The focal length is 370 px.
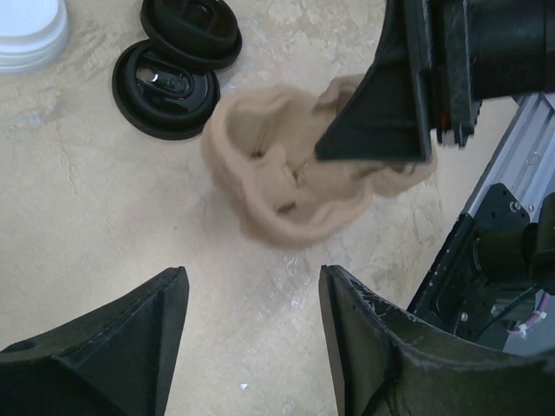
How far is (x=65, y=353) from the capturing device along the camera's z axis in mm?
66

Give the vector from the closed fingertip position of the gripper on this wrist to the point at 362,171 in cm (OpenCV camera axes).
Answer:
(6.7, -5.2, 10.8)

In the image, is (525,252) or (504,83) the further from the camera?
(525,252)

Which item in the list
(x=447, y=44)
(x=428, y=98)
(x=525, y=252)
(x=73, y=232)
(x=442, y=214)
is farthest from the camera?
(x=442, y=214)

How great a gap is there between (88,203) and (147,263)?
62 mm

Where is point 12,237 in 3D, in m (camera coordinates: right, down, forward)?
(-0.182, 0.020, 0.251)

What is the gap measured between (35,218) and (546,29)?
32.4 centimetres

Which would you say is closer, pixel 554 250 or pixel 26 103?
pixel 26 103

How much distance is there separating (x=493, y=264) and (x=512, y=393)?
1.360 feet

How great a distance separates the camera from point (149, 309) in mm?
102

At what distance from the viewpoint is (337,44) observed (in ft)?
1.356

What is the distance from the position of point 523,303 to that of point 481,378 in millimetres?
489

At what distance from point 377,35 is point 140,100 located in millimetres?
301

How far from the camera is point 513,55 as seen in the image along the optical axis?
18.6cm

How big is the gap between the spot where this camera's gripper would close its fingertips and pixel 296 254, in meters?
0.196

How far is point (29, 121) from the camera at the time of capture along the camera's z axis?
10.62 inches

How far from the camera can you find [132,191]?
0.955 feet

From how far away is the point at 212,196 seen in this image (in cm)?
31.8

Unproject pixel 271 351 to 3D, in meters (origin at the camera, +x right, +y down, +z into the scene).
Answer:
(-0.005, 0.121, 0.314)

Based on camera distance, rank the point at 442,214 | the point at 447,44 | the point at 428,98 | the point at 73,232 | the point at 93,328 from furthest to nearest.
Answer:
the point at 442,214 → the point at 73,232 → the point at 428,98 → the point at 447,44 → the point at 93,328

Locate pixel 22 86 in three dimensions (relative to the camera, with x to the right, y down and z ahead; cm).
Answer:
(-18.9, -9.0, 27.2)

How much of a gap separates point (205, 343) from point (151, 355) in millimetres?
202

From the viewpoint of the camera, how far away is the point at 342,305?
0.418 ft

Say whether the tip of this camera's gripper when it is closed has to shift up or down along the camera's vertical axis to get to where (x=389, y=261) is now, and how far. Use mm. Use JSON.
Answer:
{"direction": "down", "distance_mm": 29}

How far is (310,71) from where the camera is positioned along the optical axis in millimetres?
390

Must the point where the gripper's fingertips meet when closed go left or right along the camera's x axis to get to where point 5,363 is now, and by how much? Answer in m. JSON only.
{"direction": "left", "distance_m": 0.028}

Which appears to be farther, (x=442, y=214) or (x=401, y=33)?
(x=442, y=214)
